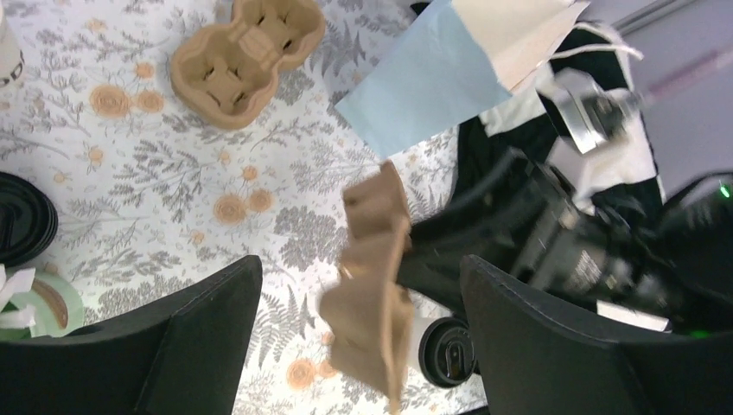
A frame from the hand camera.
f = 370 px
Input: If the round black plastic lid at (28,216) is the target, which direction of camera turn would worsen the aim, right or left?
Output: Right
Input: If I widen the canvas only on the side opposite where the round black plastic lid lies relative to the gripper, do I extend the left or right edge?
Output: Right
